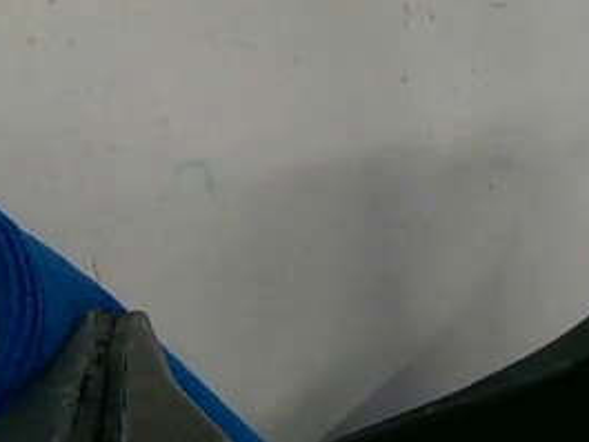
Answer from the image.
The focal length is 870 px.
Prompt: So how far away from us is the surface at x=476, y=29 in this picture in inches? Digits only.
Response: 12.3

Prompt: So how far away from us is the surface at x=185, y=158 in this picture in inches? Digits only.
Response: 7.9

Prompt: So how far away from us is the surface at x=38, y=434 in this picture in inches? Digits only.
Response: 3.5

